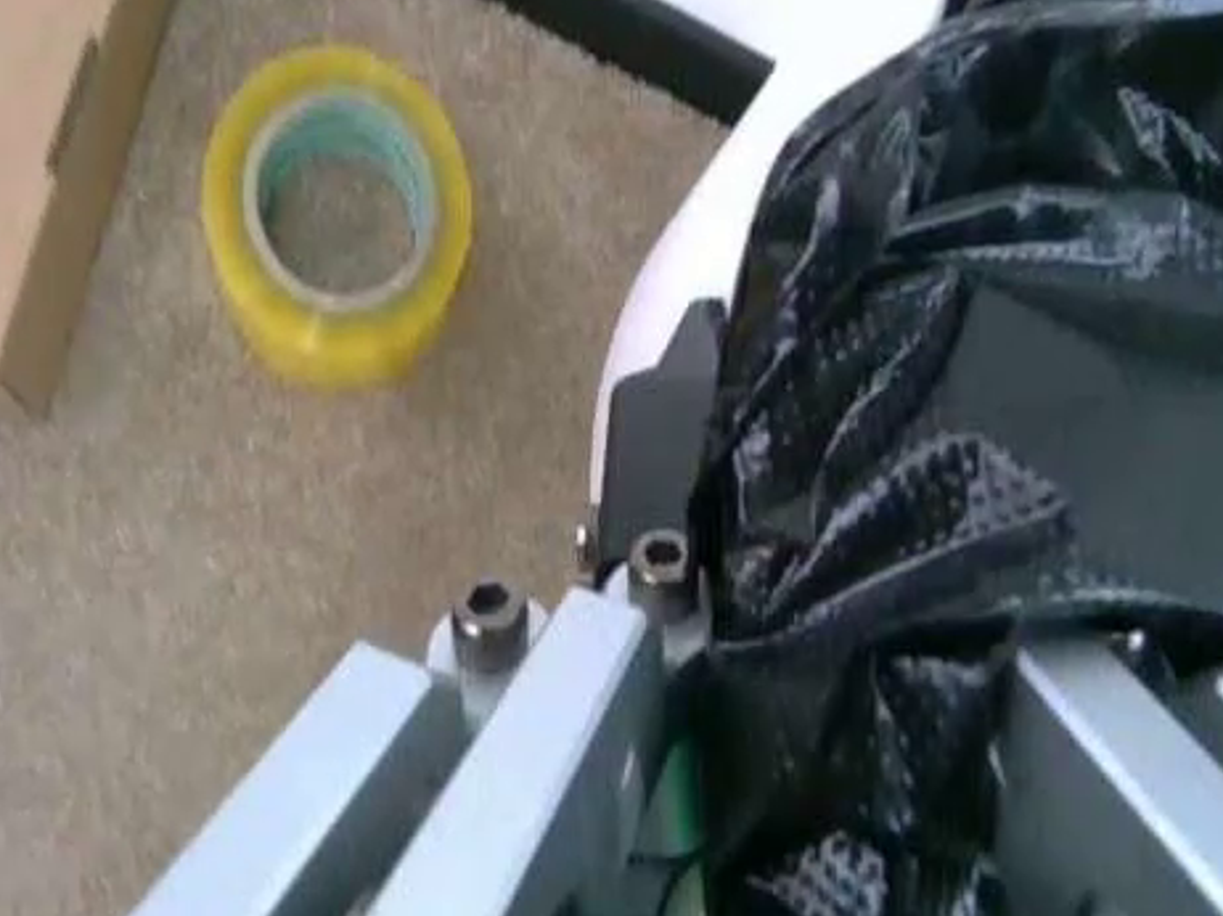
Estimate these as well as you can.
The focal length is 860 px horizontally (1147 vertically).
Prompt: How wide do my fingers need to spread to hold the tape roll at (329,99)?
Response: 12 centimetres or so.

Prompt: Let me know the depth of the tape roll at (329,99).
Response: Estimated at 42 centimetres.

